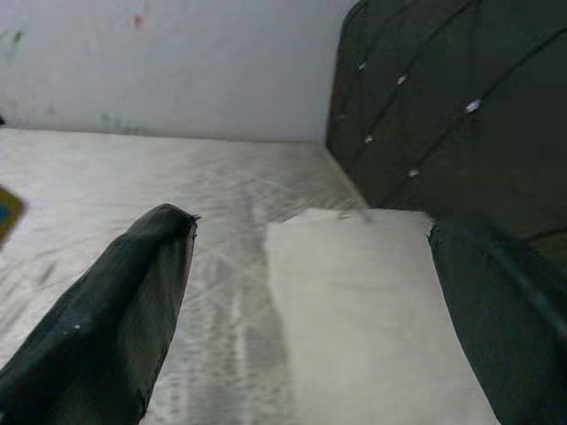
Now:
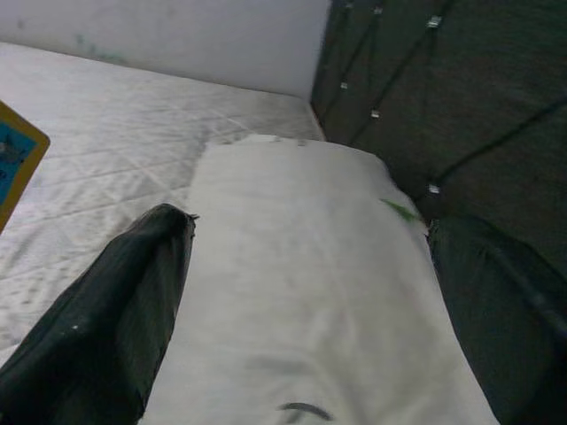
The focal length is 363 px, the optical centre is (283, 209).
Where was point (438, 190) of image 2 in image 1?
hidden
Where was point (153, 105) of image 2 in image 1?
[192, 176]
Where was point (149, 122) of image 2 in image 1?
[196, 196]
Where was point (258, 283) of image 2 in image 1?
[406, 383]
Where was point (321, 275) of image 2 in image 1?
[456, 368]
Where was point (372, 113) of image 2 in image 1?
[410, 172]
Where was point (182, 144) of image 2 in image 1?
[233, 216]
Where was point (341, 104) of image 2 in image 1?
[370, 157]
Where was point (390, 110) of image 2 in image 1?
[433, 173]
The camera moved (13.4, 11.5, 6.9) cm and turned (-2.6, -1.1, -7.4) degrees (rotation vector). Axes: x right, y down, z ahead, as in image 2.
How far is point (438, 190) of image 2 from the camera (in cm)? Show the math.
In image 1: hidden, so can't triangulate
Depth by eye ≈ 46.9 cm
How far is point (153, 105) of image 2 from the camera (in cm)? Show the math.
In image 1: (192, 176)
Lens distortion: small
Without the rotation = (192, 176) rotated by (2.6, 1.1, 7.4) degrees = (205, 148)
Parallax in x = 205 - 153 = 52 px
Pixels from centre = 205 - 283 = -78 px
Depth = (focal length × move right - pixels from centre × move ahead) / parallax = (363 × 13.4 - (-78) × 6.9) / 52 = (4864.2 - (-538.2)) / 52 = 5402.4 / 52 = 103.9 cm
